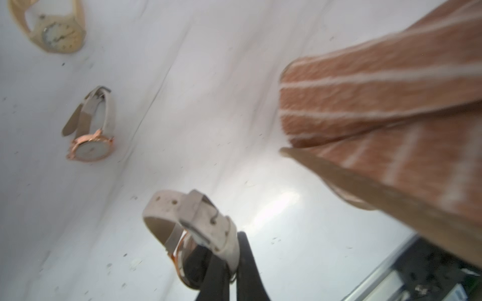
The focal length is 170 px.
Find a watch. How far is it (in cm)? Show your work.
Pixel: (91, 146)
Edge pixels: (87, 161), (89, 93)
Size in pixels = sqrt((89 - 87)^2 + (161 - 93)^2) = 68 px
Actual size ≈ 6.1 cm
Depth = focal length * actual size / size in pixels = 170 * 6.1 / 68 = 15.2 cm
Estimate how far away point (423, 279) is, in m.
0.204
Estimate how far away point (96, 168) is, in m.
0.165
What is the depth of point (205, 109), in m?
0.180
